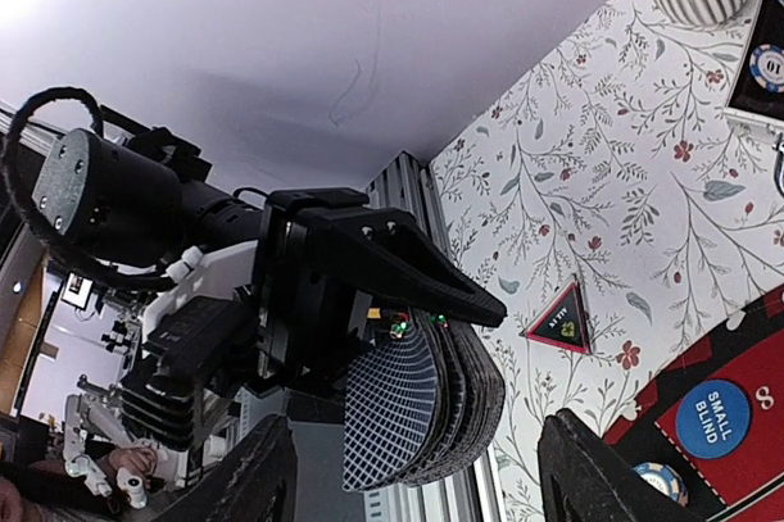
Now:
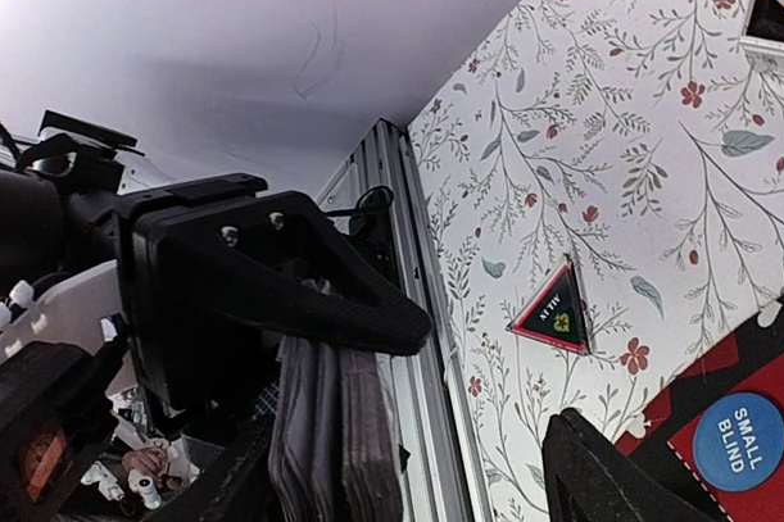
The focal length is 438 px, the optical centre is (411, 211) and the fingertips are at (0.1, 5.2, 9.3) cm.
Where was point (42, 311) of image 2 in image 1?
[202, 273]
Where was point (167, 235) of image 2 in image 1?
[331, 227]
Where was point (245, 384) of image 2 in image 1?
[329, 356]
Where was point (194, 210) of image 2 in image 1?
[338, 212]
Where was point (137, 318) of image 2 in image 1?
[269, 290]
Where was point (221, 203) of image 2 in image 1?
[350, 209]
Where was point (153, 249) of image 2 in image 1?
[314, 236]
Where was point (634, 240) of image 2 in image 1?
[630, 264]
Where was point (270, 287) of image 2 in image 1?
[405, 272]
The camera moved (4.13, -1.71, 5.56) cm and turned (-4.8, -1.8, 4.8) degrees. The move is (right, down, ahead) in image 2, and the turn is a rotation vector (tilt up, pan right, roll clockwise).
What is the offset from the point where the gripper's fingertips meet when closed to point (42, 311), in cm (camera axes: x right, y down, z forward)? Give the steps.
In image 1: (202, 273)
Lens distortion: too large to triangulate
Estimated depth ≈ 9.6 cm
Right of the camera ≈ -11.0 cm
Down from the camera ≈ 3.0 cm
Offset = (right, down, depth) - fingertips = (-11.0, 3.0, 9.6) - (0.1, 5.2, 9.3) = (-11.1, -2.2, 0.3) cm
Would the fingertips close on that exact spot? no
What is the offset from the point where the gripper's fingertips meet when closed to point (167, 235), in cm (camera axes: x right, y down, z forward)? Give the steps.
In image 1: (331, 227)
Lens distortion: too large to triangulate
Estimated depth ≈ 10.6 cm
Right of the camera ≈ -6.6 cm
Down from the camera ≈ 0.7 cm
Offset = (right, down, depth) - fingertips = (-6.6, 0.7, 10.6) - (0.1, 5.2, 9.3) = (-6.7, -4.5, 1.3) cm
Would the fingertips close on that exact spot? no
